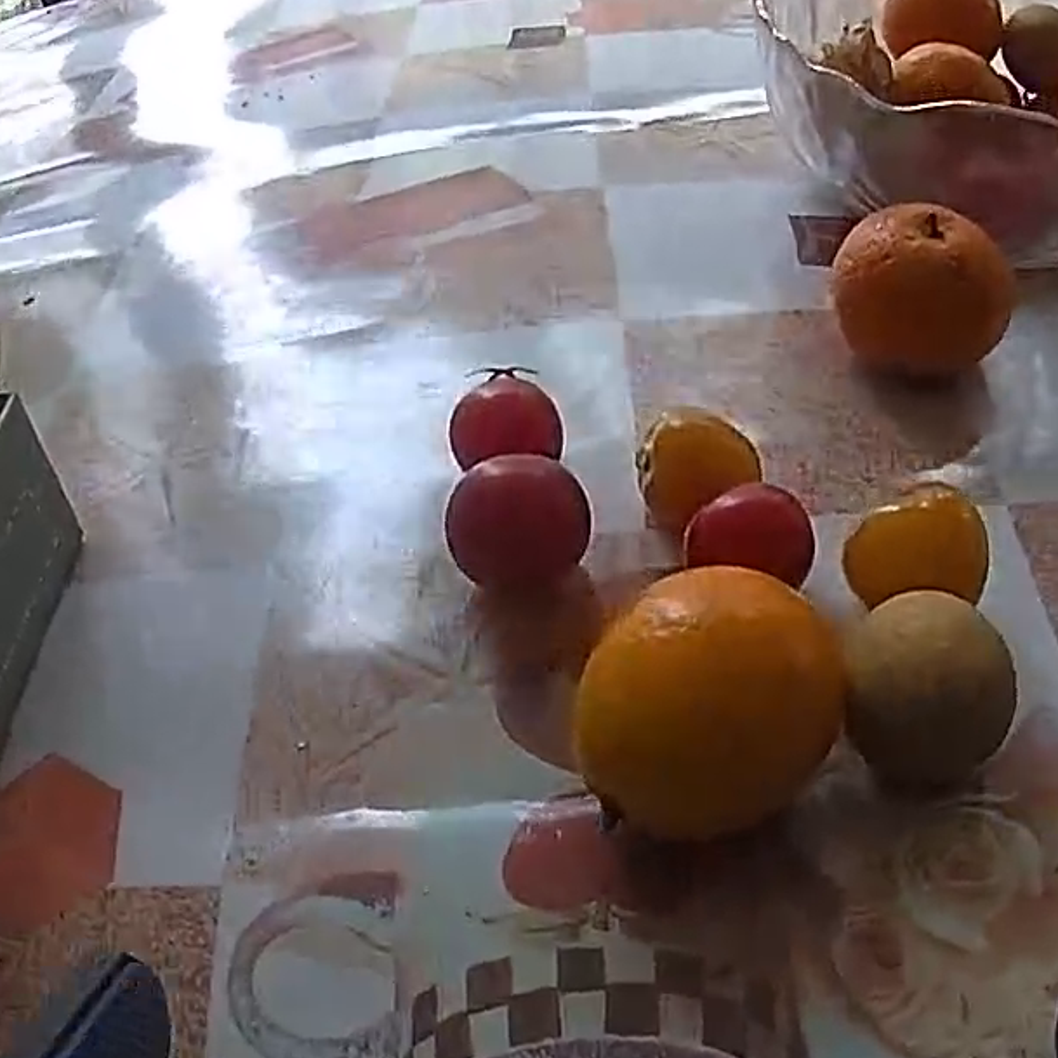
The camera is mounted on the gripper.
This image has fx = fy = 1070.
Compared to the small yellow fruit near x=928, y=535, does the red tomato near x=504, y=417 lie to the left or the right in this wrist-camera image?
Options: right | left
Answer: left
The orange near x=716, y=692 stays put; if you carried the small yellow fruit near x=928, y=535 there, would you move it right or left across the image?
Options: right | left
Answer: left
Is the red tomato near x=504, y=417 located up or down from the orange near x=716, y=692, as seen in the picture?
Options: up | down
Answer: up
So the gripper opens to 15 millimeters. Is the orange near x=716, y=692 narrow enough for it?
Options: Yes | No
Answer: No
